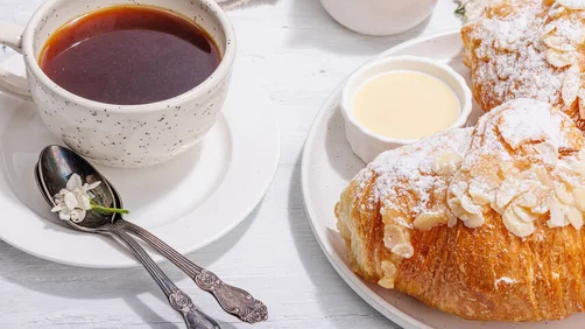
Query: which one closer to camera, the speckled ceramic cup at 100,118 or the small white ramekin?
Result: The speckled ceramic cup
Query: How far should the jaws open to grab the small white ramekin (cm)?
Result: About 6.2 centimetres
